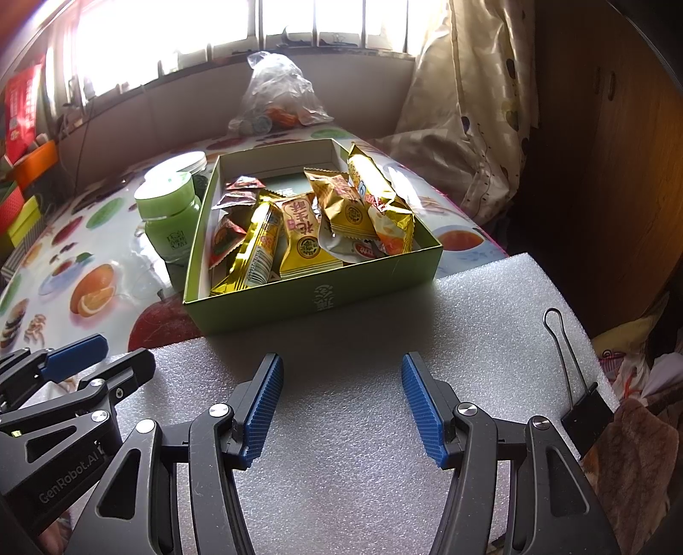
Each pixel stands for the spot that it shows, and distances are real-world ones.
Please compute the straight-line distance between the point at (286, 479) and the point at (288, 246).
13.4 cm
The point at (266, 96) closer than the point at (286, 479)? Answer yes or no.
no
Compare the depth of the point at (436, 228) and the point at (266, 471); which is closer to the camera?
the point at (266, 471)
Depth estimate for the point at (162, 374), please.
12.0 cm
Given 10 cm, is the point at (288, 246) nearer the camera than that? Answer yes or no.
no
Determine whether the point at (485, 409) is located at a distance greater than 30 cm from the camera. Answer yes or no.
no
